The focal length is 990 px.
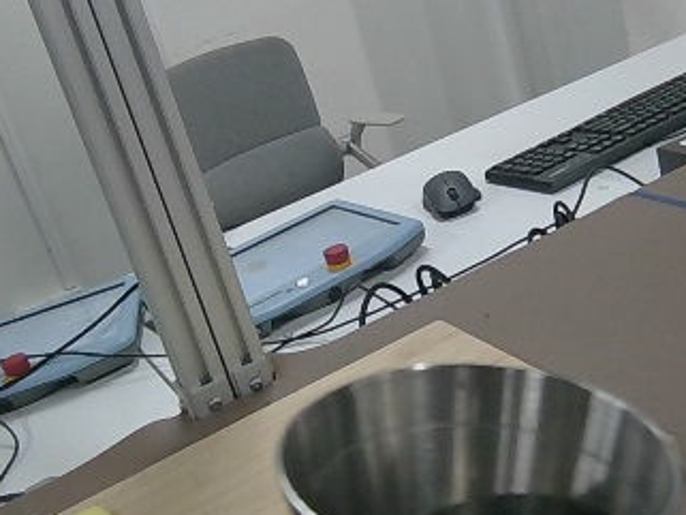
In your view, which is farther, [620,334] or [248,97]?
[248,97]

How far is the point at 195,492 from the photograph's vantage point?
59.6 cm

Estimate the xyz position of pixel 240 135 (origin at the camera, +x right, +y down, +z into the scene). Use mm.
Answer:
(-246, -293, 2402)

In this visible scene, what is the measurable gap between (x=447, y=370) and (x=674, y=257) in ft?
1.870

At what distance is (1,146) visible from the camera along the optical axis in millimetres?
2540

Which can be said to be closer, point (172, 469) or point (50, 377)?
point (172, 469)

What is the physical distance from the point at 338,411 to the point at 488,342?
19.84 inches

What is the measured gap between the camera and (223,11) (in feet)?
8.929

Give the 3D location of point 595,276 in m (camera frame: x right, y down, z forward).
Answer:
(0.191, 0.015, 0.744)

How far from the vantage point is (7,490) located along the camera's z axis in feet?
3.052

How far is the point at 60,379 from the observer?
108.7cm

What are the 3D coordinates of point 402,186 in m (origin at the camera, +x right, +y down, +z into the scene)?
(0.086, -0.101, 1.415)

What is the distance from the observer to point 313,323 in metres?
1.057

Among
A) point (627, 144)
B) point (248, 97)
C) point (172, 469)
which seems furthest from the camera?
point (248, 97)

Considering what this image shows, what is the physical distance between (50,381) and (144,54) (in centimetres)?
55.2

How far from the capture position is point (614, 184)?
118.4cm

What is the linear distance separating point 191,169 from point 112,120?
60 millimetres

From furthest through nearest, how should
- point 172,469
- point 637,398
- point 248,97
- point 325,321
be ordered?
point 248,97, point 325,321, point 172,469, point 637,398

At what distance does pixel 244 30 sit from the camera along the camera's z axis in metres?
2.762

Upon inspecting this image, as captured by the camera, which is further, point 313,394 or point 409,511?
point 313,394

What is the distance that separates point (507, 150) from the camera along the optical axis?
1.446 metres

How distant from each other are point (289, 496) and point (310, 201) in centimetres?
126.3

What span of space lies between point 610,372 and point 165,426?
310mm
